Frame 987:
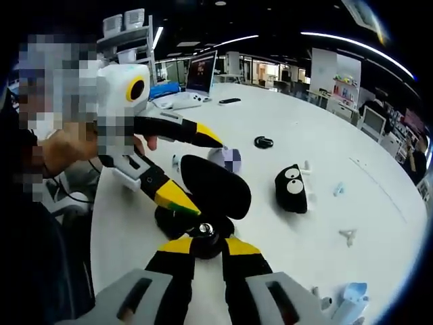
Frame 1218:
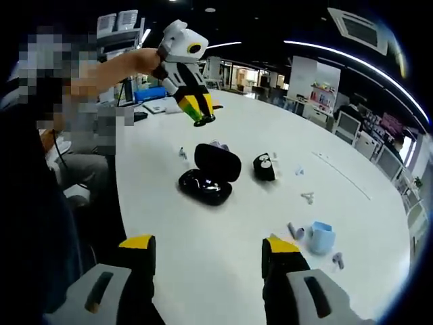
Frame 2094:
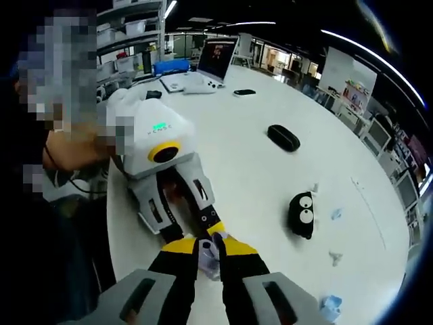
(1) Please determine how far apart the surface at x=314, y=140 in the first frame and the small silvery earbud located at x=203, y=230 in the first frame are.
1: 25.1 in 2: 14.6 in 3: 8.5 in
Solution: 2: 14.6 in
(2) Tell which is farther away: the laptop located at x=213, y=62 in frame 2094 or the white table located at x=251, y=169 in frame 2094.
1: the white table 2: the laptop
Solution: 2: the laptop
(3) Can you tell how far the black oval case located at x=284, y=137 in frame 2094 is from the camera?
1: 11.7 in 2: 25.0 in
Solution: 1: 11.7 in
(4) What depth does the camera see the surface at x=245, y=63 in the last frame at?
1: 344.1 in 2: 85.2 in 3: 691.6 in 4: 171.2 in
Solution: 4: 171.2 in
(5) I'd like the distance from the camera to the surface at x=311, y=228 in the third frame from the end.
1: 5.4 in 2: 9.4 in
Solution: 1: 5.4 in
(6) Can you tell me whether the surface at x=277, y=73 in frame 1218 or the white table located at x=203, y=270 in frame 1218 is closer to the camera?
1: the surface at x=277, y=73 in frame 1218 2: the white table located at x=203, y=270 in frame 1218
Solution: 2: the white table located at x=203, y=270 in frame 1218
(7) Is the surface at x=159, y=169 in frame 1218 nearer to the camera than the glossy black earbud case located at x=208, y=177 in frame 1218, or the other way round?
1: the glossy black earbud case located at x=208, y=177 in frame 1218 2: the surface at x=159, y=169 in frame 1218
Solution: 1: the glossy black earbud case located at x=208, y=177 in frame 1218
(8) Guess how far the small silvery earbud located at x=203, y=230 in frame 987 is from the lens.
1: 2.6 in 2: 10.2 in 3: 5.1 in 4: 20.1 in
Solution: 3: 5.1 in
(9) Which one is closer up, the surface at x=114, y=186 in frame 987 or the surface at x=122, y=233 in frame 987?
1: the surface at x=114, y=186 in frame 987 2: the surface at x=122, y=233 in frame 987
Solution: 2: the surface at x=122, y=233 in frame 987
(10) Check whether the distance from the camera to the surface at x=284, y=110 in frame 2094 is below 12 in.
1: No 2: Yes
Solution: 1: No
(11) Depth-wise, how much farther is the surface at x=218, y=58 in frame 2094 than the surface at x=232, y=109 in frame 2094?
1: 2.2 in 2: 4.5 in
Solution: 2: 4.5 in
